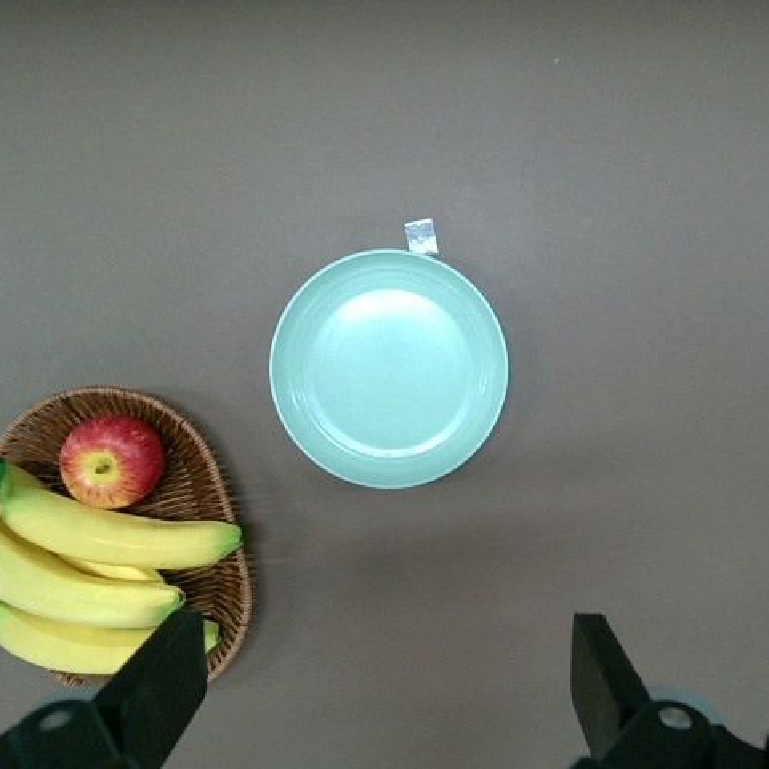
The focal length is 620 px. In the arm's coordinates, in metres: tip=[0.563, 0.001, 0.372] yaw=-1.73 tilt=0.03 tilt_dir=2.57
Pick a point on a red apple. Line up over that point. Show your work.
Red apple: pixel (112, 455)
Spot straight below the gripper: (423, 413)
Offset right in the picture ≈ -0.240 m
Offset up in the picture ≈ -0.018 m
Picture right, in the arm's axes = (cos(yaw), sin(yaw)) = (cos(-1.73), sin(-1.73)) = (-0.159, -0.987)
Picture up, in the arm's axes = (-sin(yaw), cos(yaw)) = (0.987, -0.159)
Move = offset right × picture right + offset up × picture up = -0.240 × (-0.159, -0.987) + (-0.018) × (0.987, -0.159) = (0.020, 0.240) m
New position = tip + move = (0.563, 0.001) + (0.020, 0.240) = (0.583, 0.241) m
Length of the move = √(0.020² + 0.240²) = 0.241 m
Already lined up (within 0.02 m)? 0.241 ≥ 0.02, so no
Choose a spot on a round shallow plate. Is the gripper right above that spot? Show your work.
Round shallow plate: pixel (386, 345)
Spot straight below the gripper: (423, 413)
Offset right in the picture ≈ -0.030 m
Offset up in the picture ≈ 0.060 m
Picture right, in the arm's axes = (cos(yaw), sin(yaw)) = (cos(-1.73), sin(-1.73)) = (-0.159, -0.987)
Picture up, in the arm's axes = (-sin(yaw), cos(yaw)) = (0.987, -0.159)
Move = offset right × picture right + offset up × picture up = -0.030 × (-0.159, -0.987) + 0.060 × (0.987, -0.159) = (0.064, 0.020) m
New position = tip + move = (0.563, 0.001) + (0.064, 0.020) = (0.627, 0.021) m
Length of the move = √(0.064² + 0.020²) = 0.067 m
Lined up (within 0.02 m)? 0.067 ≥ 0.02, so no
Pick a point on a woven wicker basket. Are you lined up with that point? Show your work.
Woven wicker basket: pixel (191, 489)
Spot straight below the gripper: (423, 413)
Offset right in the picture ≈ -0.203 m
Offset up in the picture ≈ -0.061 m
Picture right, in the arm's axes = (cos(yaw), sin(yaw)) = (cos(-1.73), sin(-1.73)) = (-0.159, -0.987)
Picture up, in the arm's axes = (-sin(yaw), cos(yaw)) = (0.987, -0.159)
Move = offset right × picture right + offset up × picture up = -0.203 × (-0.159, -0.987) + (-0.061) × (0.987, -0.159) = (-0.028, 0.210) m
New position = tip + move = (0.563, 0.001) + (-0.028, 0.210) = (0.535, 0.211) m
Length of the move = √((-0.028)² + 0.210²) = 0.212 m
Lined up (within 0.02 m)? 0.212 ≥ 0.02, so no
